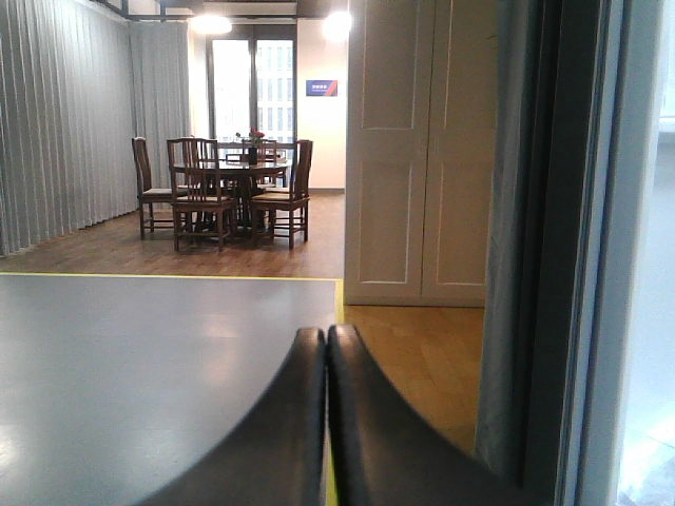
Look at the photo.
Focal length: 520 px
- the surface at (x=61, y=331) or the surface at (x=74, y=472) in front: the surface at (x=74, y=472)
- larger camera distance the surface at (x=244, y=323) or the surface at (x=222, y=447): the surface at (x=244, y=323)
- camera-to-surface at (x=398, y=405) distance: 0.08 m
